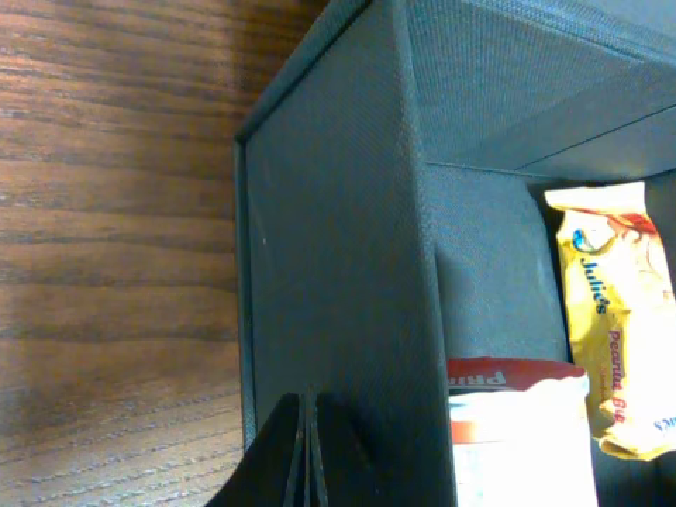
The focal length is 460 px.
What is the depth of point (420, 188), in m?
0.07
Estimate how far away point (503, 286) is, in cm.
18.6
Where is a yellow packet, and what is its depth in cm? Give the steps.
Location: (645, 416)
Edges: (590, 189), (656, 456)
Apparent size = √((656 − 590)² + (456 − 189)²) = 275 px
True size ≈ 10.6 cm
Depth = focal length × true size ÷ apparent size = 460 × 10.6 ÷ 275 = 17.7 cm
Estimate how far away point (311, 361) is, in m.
0.10
